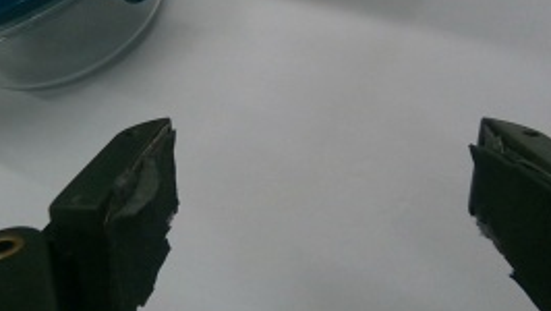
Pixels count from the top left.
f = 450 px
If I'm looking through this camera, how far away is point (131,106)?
Approx. 9.1 in
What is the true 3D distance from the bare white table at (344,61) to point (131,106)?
Approx. 4.4 in
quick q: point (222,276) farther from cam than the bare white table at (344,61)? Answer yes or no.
No
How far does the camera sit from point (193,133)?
Approx. 8.5 in
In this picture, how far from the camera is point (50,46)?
Approx. 8.9 in
